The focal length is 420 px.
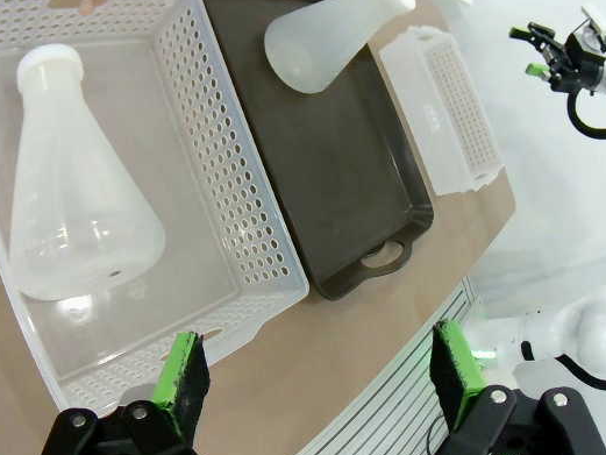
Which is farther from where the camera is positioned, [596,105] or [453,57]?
[596,105]

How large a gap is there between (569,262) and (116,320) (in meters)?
1.710

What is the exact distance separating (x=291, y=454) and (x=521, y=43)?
4.868ft

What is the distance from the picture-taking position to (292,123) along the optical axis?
472 mm

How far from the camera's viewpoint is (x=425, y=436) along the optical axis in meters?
0.786

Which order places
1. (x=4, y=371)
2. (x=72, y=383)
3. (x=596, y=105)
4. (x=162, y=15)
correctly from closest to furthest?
1. (x=4, y=371)
2. (x=72, y=383)
3. (x=162, y=15)
4. (x=596, y=105)

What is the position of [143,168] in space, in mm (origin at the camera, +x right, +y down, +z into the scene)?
(-136, -50, 340)

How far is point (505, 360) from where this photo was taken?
858mm

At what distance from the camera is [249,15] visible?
1.516 feet

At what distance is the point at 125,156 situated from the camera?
0.329 meters

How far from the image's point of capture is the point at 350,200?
1.702ft

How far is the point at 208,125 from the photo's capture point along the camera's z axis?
1.148 feet

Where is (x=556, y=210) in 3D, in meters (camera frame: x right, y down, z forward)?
(0.995, -0.063, 1.450)

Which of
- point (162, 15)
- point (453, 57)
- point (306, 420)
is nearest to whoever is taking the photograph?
point (162, 15)

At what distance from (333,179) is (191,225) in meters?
0.202

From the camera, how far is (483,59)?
138.4 cm

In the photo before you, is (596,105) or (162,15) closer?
(162,15)

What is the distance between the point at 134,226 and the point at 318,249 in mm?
246

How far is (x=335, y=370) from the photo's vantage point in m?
0.448

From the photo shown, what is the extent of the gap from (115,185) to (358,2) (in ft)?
1.017

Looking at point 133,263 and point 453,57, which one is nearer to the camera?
point 133,263

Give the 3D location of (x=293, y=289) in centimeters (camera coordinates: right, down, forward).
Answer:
(-0.8, 5.1, 34.6)

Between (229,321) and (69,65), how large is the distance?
230mm
